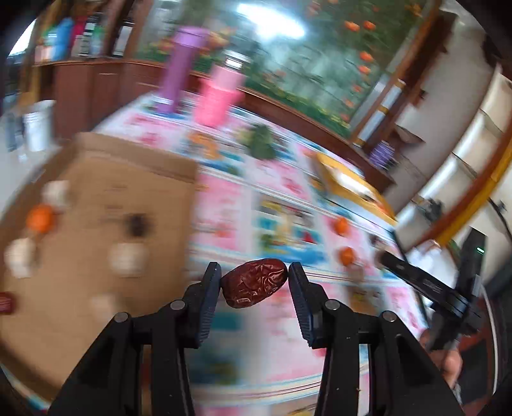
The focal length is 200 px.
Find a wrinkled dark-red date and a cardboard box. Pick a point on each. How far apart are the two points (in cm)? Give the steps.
Wrinkled dark-red date: pixel (249, 283), depth ~ 10.9 cm
Cardboard box: pixel (116, 178), depth ~ 20.8 cm
Offset across the image ~ 19.9 cm
Depth offset = 20.8 - 10.9 = 9.9 cm
Distance = sqrt(offset across the image**2 + depth offset**2) = sqrt(19.9**2 + 9.9**2) = 22.2 cm
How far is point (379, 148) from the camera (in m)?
1.334
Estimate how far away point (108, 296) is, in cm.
12.6
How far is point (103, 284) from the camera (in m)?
0.130
